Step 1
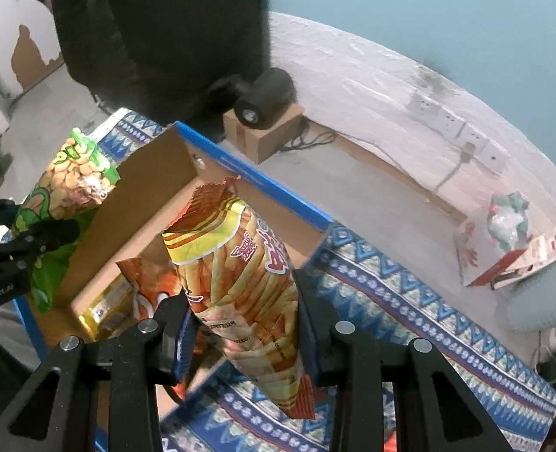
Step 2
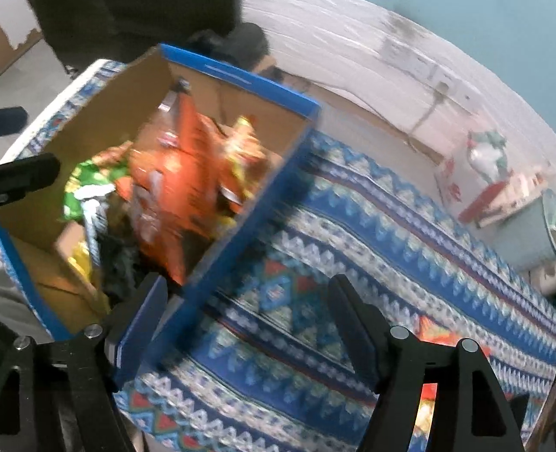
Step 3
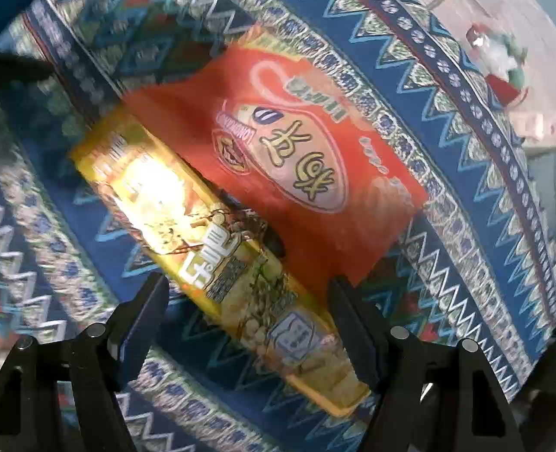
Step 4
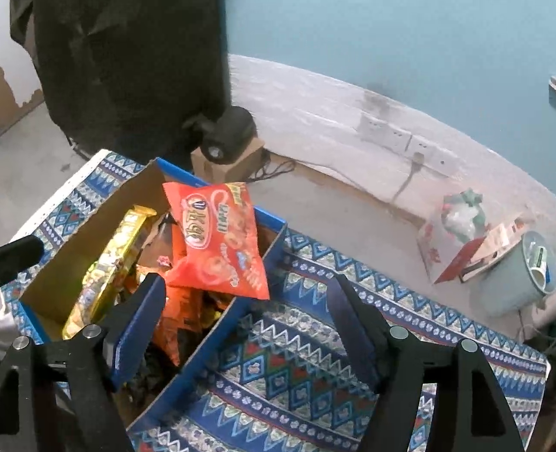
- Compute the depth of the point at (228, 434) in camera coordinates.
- From the viewpoint of this photo, the point at (228, 434) is 0.242 m away.
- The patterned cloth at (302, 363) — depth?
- In this image, the depth of the patterned cloth at (302, 363) is roughly 0.309 m.
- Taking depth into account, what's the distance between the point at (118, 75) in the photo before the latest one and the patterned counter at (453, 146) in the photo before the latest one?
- The point at (118, 75) in the photo before the latest one and the patterned counter at (453, 146) in the photo before the latest one sit about 0.226 m from each other.
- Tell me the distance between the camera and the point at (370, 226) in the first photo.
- Looking through the camera, the point at (370, 226) in the first photo is about 0.783 m away.
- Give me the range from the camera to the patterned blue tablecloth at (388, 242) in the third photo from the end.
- The patterned blue tablecloth at (388, 242) in the third photo from the end appears at a camera distance of 0.298 m.
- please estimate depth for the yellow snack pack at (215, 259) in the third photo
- The distance between the lens and the yellow snack pack at (215, 259) in the third photo is 0.109 m.
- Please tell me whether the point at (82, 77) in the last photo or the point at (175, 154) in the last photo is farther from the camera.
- Comparing the point at (82, 77) in the last photo with the point at (175, 154) in the last photo, the object at greater depth is the point at (175, 154) in the last photo.
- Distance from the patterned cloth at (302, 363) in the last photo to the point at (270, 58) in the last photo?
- A straight line from the point at (270, 58) in the last photo to the patterned cloth at (302, 363) in the last photo would be 0.828 m long.
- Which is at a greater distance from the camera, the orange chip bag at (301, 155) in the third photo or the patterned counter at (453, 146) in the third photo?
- For the orange chip bag at (301, 155) in the third photo versus the patterned counter at (453, 146) in the third photo, the deeper object is the patterned counter.
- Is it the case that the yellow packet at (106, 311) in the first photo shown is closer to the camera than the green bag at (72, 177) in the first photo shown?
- no
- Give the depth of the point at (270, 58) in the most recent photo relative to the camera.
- The point at (270, 58) in the most recent photo sits 0.735 m from the camera.
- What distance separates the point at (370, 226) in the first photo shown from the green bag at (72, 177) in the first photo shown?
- Measured in 3D, the distance from the point at (370, 226) in the first photo shown to the green bag at (72, 177) in the first photo shown is 0.769 m.
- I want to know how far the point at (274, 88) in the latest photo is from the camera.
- The estimated depth of the point at (274, 88) in the latest photo from the camera is 0.813 m.
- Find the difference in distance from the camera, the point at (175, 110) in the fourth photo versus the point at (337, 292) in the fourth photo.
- Behind the point at (337, 292) in the fourth photo, at a greater camera distance, sits the point at (175, 110) in the fourth photo, by 0.619 m.
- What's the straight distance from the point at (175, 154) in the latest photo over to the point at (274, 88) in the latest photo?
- The 3D distance between the point at (175, 154) in the latest photo and the point at (274, 88) in the latest photo comes to 0.411 m.
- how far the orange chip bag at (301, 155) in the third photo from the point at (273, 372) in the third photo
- A string stretched from the orange chip bag at (301, 155) in the third photo to the point at (273, 372) in the third photo would measure 0.121 m.
